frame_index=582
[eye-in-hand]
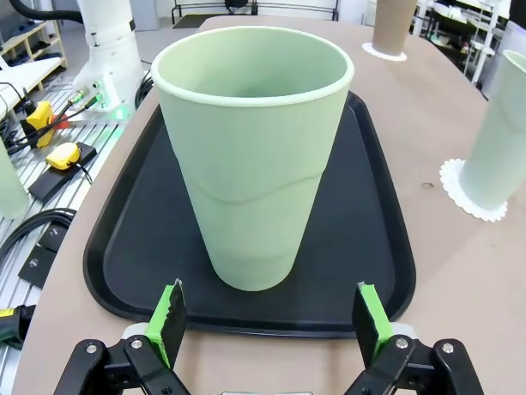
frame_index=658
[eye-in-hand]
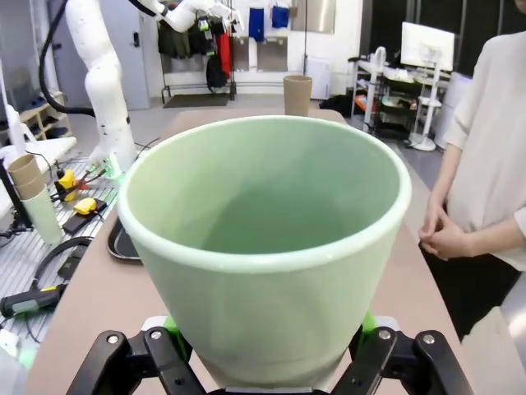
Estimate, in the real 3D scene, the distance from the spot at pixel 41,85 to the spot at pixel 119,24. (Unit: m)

3.426 metres

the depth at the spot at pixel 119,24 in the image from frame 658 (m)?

3.131 metres

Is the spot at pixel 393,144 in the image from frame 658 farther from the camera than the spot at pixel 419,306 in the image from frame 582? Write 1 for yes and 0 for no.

1

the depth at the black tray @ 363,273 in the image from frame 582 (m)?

0.232 metres

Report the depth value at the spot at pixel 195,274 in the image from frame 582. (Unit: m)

0.228 metres

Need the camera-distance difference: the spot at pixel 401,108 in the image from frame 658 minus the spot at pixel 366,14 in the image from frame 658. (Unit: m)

-0.785 metres

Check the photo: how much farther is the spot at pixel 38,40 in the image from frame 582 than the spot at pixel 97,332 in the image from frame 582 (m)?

2.162 metres

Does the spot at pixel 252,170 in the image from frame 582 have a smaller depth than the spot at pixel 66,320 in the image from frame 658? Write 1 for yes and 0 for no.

1

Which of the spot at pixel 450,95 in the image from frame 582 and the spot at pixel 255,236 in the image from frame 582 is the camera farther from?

the spot at pixel 450,95 in the image from frame 582

